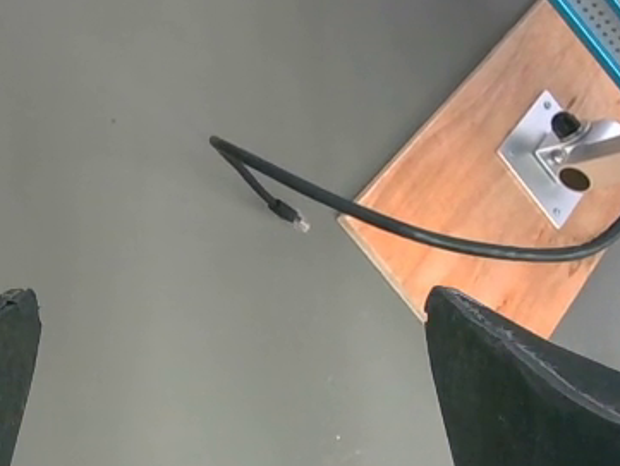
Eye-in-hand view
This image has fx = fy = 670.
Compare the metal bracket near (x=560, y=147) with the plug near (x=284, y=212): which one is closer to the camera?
The plug.
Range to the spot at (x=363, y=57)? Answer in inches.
23.8 inches.
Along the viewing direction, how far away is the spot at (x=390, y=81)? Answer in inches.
24.2 inches.
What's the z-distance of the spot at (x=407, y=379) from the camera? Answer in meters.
0.576 meters.
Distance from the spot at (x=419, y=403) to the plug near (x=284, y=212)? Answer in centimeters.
20.3 centimeters.
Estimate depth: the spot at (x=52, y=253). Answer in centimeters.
44.7 centimeters.
